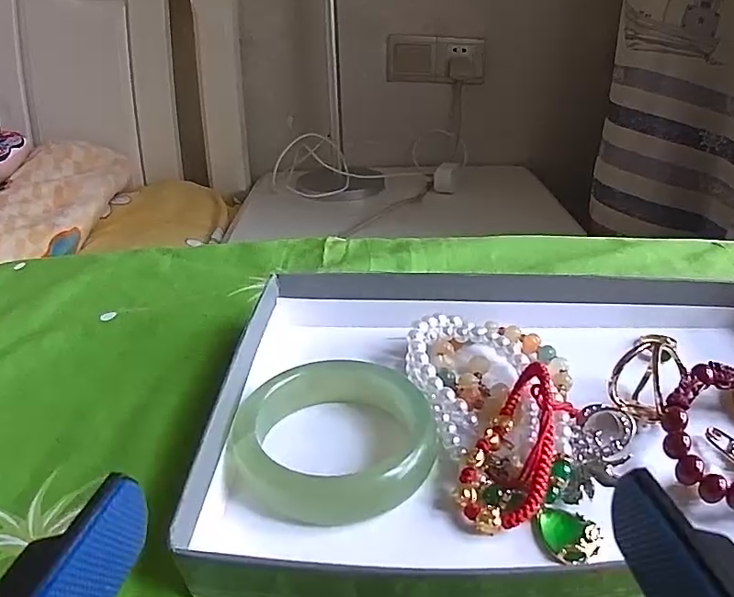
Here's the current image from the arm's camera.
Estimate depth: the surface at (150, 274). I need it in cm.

35.8

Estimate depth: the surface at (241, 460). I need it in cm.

19.2

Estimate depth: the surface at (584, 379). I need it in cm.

25.2

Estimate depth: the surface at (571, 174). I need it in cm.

105.3

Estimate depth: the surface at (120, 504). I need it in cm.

9.6

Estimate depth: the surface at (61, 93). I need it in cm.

91.5

